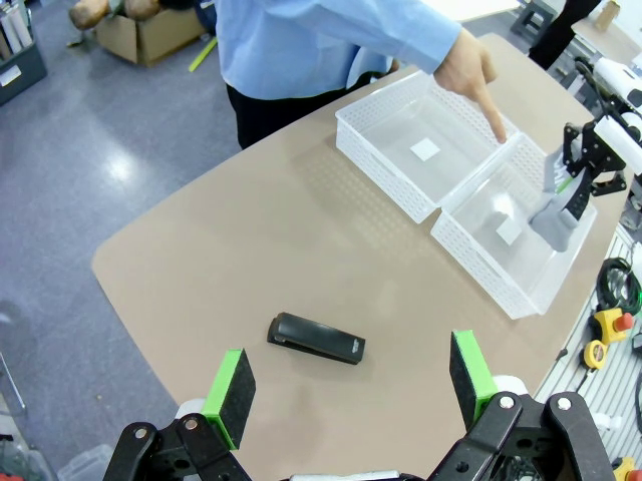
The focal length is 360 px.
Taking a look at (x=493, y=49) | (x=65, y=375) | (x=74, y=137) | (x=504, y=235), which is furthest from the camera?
(x=74, y=137)

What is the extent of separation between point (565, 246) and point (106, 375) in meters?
1.457

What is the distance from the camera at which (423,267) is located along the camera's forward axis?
1.730ft

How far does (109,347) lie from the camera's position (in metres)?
1.212

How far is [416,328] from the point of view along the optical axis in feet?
1.596

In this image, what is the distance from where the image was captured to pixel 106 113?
1.702 m

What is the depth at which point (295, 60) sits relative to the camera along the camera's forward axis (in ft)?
1.905

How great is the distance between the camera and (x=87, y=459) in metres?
0.986

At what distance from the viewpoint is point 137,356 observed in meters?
1.220

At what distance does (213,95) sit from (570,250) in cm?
185.5

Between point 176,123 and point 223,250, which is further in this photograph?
point 176,123

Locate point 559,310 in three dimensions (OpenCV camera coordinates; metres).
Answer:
(0.409, 0.109, 0.531)

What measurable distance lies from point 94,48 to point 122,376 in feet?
7.334

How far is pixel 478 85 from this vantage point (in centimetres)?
40.3

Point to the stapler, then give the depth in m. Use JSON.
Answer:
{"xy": [316, 339], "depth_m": 0.413}

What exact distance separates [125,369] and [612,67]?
1.568 metres

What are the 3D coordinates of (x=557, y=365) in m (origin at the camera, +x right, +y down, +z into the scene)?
(0.495, 0.250, 0.629)

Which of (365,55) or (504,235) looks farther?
(365,55)
